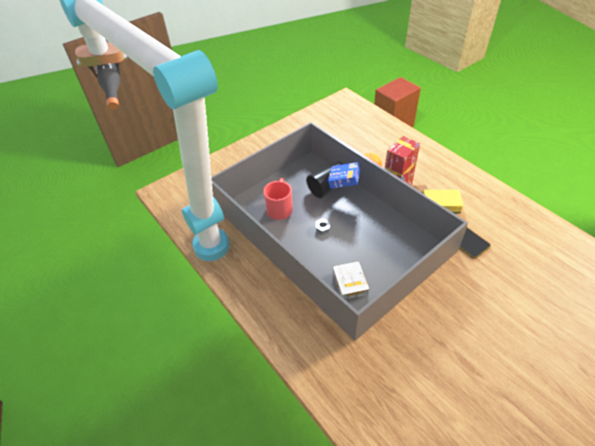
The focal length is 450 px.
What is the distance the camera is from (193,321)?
6.915 feet

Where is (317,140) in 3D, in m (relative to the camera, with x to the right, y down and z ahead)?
(0.065, -0.270, 1.484)

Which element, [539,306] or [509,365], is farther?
[539,306]

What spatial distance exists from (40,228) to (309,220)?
1.904 metres

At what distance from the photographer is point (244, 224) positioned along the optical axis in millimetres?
1255

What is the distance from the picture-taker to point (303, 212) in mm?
1361

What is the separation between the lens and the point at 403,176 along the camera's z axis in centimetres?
133.0

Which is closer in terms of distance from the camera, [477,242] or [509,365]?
[509,365]

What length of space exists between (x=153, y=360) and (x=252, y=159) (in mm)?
1118

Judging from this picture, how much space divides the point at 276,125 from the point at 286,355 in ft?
2.941

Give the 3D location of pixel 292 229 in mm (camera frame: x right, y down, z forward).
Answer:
(-15, 20, 1316)

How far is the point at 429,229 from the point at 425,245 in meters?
0.051

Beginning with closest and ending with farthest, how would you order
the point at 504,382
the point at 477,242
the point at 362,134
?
the point at 504,382 < the point at 477,242 < the point at 362,134

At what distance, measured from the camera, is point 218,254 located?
1238mm

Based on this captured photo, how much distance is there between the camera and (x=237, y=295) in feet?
3.858

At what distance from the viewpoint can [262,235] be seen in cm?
119.2

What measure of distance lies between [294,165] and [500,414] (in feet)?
3.018

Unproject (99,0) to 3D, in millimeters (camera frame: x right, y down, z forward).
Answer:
(-481, -542, 1103)

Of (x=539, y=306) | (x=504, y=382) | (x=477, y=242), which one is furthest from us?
(x=477, y=242)

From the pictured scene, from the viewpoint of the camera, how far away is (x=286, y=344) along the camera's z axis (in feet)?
3.543

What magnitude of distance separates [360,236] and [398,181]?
18.7 cm

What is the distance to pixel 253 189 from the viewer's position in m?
1.437
